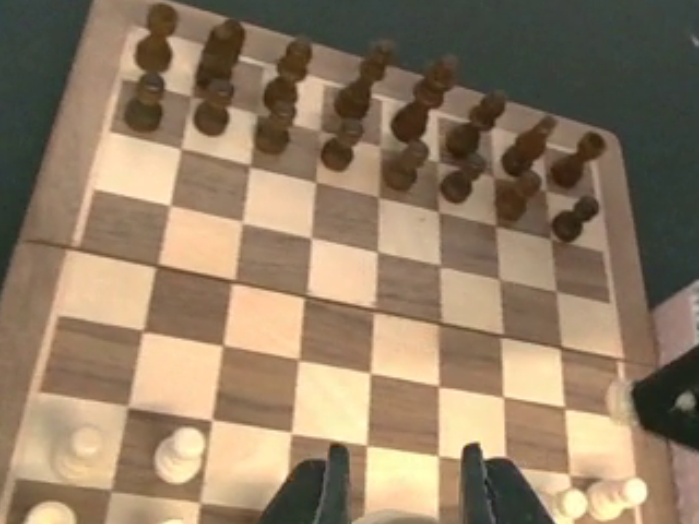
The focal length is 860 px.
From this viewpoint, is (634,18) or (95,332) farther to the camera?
(634,18)

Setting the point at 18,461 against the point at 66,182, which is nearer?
the point at 18,461

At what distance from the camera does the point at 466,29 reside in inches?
20.18

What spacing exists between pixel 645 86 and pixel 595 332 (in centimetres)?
22.3

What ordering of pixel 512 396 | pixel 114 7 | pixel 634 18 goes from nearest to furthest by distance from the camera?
pixel 512 396 → pixel 114 7 → pixel 634 18

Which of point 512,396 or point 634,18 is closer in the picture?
point 512,396

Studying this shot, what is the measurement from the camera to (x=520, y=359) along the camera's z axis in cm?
38.2

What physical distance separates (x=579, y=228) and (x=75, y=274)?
0.770ft

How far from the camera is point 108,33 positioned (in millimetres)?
390

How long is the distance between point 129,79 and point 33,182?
6.1cm

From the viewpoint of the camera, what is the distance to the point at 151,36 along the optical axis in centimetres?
37.3

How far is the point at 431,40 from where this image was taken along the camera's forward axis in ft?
1.635

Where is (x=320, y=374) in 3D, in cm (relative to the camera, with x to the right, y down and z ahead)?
(-1.1, 4.4, 34.7)

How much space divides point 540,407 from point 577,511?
0.047 m

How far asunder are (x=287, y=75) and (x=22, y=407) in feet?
0.576

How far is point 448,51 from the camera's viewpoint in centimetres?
49.9

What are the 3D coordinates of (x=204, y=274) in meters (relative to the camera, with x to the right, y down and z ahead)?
(-0.058, 0.004, 0.350)

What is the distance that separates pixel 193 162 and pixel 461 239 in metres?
0.128

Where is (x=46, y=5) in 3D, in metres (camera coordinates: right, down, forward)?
(-0.146, -0.124, 0.416)

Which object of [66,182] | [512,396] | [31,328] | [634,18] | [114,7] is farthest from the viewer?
[634,18]

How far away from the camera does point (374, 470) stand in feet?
1.101

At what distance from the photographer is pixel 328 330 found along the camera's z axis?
356 mm

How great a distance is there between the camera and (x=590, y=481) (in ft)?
1.200
